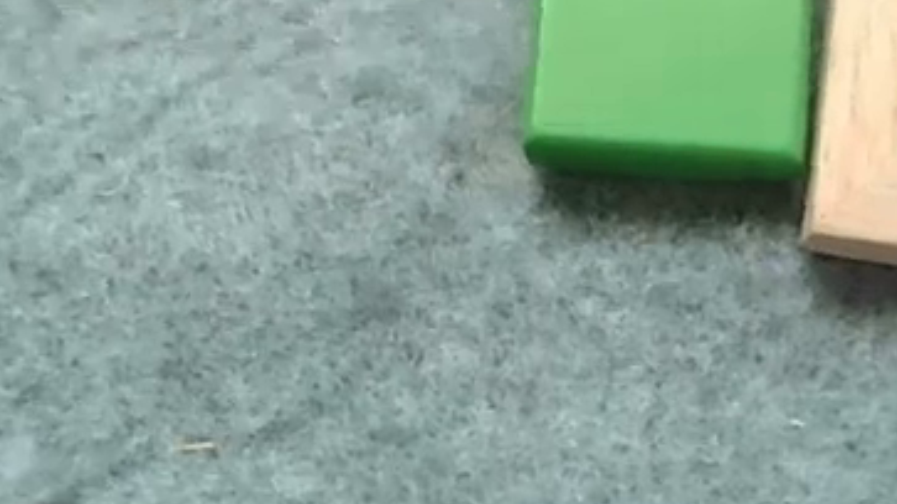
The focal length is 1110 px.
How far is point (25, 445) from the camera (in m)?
0.153
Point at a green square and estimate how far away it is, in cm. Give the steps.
Location: (670, 67)
Edges: (537, 27), (809, 38)
Apparent size = √((809 − 537)² + (38 − 27)²) = 272 px
True size ≈ 3.4 cm
Depth = focal length × true size / apparent size = 1110 × 3.4 / 272 = 13.9 cm
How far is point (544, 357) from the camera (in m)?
0.147
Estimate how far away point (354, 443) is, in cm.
14.9
